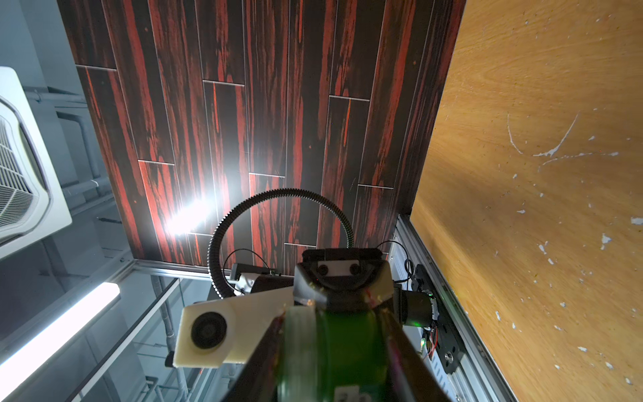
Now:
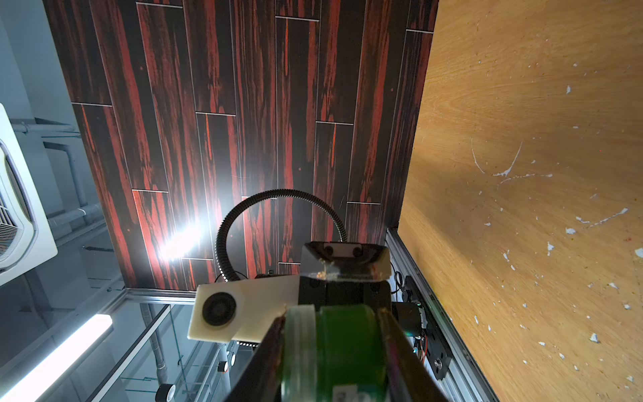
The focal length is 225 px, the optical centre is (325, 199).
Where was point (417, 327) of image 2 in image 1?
[427, 318]
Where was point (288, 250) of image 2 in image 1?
[295, 231]
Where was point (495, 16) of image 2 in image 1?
out of view
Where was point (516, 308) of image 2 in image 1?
[550, 306]
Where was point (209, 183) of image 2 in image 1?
[216, 157]
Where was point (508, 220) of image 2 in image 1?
[549, 208]
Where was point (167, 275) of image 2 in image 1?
[174, 249]
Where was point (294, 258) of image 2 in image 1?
[300, 239]
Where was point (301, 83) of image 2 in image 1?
[315, 52]
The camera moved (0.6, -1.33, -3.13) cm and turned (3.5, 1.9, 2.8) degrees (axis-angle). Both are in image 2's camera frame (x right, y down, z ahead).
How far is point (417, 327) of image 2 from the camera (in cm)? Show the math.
Same point in image 1: (427, 318)
Lens distortion: small, but non-square pixels can throw off triangulation
Estimated depth ≈ 44.8 cm
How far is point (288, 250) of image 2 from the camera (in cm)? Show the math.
Same point in image 1: (295, 231)
Lens distortion: small
Corrected for the turn = (295, 231) rotated by (-3.5, -1.9, -2.8) degrees = (289, 247)
Shift in y = 247 − 250 = -3 px, too small to triangulate
Estimated depth ≈ 80.6 cm
